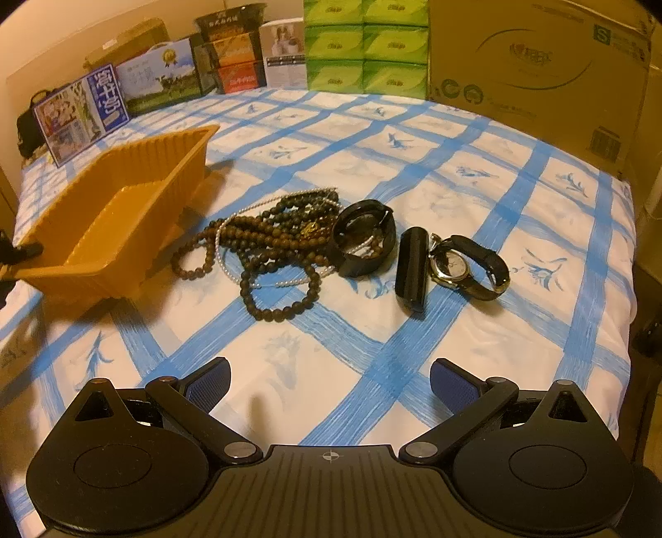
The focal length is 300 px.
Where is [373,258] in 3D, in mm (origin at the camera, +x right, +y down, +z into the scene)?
(34, -21, 232)

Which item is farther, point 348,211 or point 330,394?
point 348,211

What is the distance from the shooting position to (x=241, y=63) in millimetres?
641

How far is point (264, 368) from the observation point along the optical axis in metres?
0.194

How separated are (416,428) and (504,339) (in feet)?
0.302

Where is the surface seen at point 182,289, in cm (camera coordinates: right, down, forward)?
(-12.6, 0.3, 24.5)

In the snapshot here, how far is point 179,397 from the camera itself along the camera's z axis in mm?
75

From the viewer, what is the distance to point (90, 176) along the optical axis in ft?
1.052

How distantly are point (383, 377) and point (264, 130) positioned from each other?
43.7cm

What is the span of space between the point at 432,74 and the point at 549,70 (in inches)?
9.26

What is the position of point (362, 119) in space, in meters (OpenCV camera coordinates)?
(0.056, -0.272, 0.453)

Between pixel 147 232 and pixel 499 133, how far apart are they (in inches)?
20.09

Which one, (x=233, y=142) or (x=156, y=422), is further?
(x=233, y=142)

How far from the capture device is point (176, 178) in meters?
0.272

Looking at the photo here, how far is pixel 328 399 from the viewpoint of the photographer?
0.585ft

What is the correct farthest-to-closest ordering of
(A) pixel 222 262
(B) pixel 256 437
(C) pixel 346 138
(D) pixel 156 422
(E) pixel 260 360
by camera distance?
(C) pixel 346 138 > (A) pixel 222 262 > (E) pixel 260 360 > (B) pixel 256 437 > (D) pixel 156 422

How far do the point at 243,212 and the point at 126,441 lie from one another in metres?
0.281

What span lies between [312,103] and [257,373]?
535 mm

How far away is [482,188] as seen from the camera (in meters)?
0.307

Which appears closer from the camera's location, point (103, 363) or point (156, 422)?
point (156, 422)

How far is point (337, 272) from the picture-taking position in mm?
243

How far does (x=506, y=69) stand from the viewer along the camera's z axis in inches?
14.04

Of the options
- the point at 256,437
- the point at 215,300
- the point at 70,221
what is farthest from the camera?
the point at 70,221
